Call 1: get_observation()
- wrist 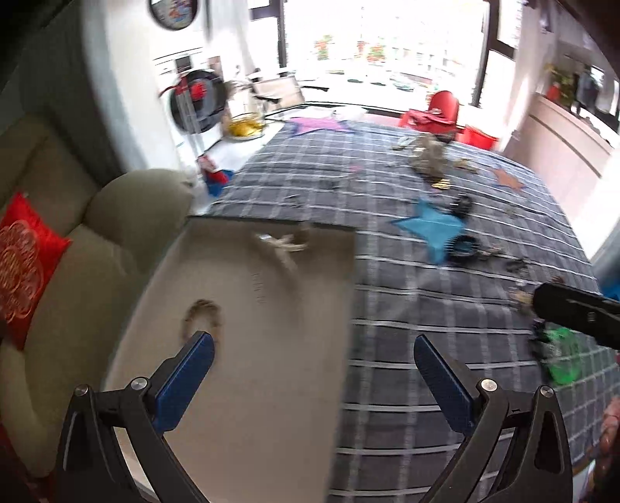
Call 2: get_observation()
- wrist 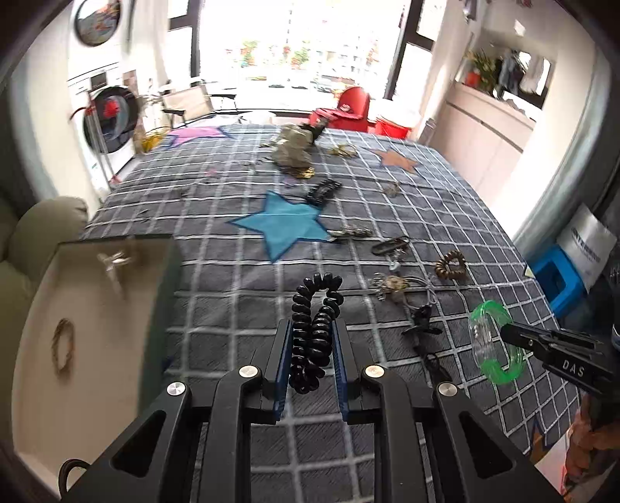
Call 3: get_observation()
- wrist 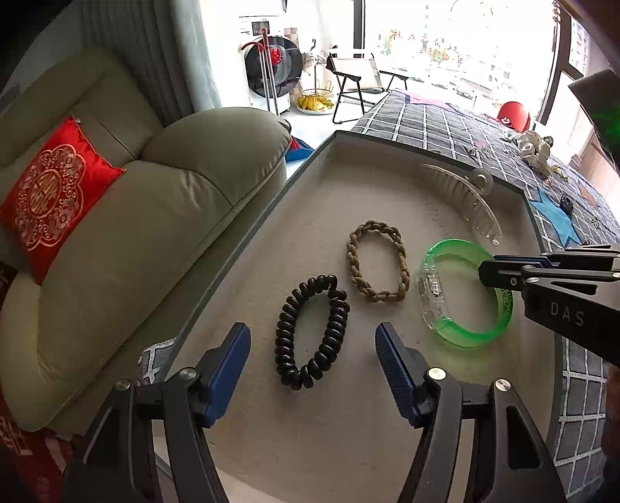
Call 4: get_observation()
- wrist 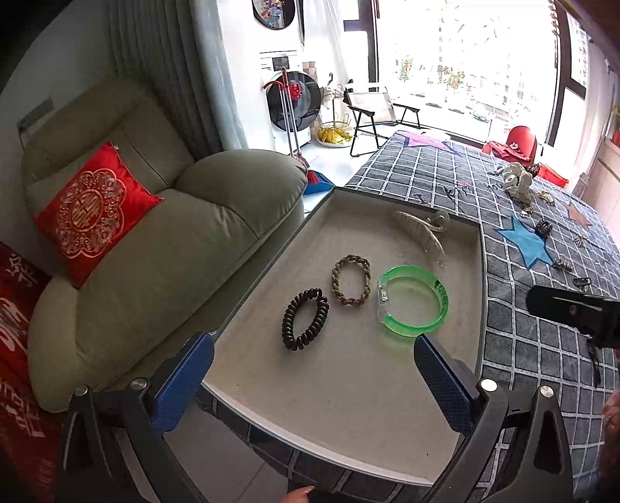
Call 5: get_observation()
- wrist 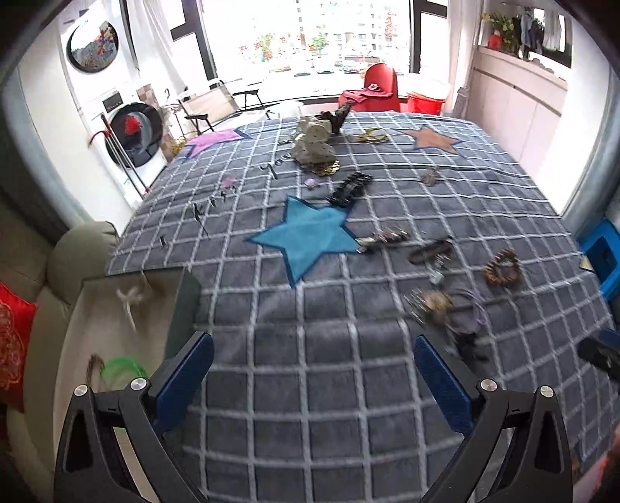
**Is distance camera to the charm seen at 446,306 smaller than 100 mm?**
no

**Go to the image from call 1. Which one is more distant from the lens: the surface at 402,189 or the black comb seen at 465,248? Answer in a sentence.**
Comparing the black comb seen at 465,248 and the surface at 402,189, the more distant object is the surface at 402,189.

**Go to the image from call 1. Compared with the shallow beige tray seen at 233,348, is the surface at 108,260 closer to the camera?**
no

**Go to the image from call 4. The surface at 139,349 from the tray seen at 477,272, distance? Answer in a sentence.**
The straight-line distance between the surface at 139,349 and the tray seen at 477,272 is 598 mm.

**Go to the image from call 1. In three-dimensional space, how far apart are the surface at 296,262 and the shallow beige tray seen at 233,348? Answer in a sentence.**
The distance separating the surface at 296,262 and the shallow beige tray seen at 233,348 is roughly 109 mm.

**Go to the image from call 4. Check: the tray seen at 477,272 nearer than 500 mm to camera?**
yes

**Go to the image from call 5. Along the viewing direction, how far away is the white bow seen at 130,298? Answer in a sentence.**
The distance between the lens and the white bow seen at 130,298 is 193 mm.

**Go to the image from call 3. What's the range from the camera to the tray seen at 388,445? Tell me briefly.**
The tray seen at 388,445 sits 92 mm from the camera.

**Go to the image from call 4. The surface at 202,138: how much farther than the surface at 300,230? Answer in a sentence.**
The extra depth of the surface at 202,138 over the surface at 300,230 is 526 mm.

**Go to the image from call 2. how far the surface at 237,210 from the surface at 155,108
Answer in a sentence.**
Measured point to point, the surface at 237,210 and the surface at 155,108 are 1850 mm apart.

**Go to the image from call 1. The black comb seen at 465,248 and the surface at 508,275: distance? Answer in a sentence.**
The real-world distance between the black comb seen at 465,248 and the surface at 508,275 is approximately 74 mm.

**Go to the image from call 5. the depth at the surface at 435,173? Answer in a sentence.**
The surface at 435,173 appears at a camera distance of 307 mm.

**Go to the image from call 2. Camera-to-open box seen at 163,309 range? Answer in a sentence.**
The scene depth at the open box seen at 163,309 is 175 mm.

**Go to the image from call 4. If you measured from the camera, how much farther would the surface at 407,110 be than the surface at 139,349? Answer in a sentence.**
Along the optical axis, the surface at 407,110 is offset behind the surface at 139,349 by 1067 mm.

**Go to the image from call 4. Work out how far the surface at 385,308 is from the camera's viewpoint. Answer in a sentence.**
The z-distance from the camera to the surface at 385,308 is 209 mm.

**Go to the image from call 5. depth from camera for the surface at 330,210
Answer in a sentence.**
The surface at 330,210 lies at roughly 275 mm from the camera.

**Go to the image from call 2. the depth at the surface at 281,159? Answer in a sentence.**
The estimated depth of the surface at 281,159 from the camera is 371 mm.

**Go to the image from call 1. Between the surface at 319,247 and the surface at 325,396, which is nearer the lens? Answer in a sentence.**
Between the surface at 325,396 and the surface at 319,247, the one that comes first in depth is the surface at 325,396.

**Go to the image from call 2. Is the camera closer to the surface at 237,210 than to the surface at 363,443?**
no

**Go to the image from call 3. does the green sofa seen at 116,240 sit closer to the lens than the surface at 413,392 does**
no

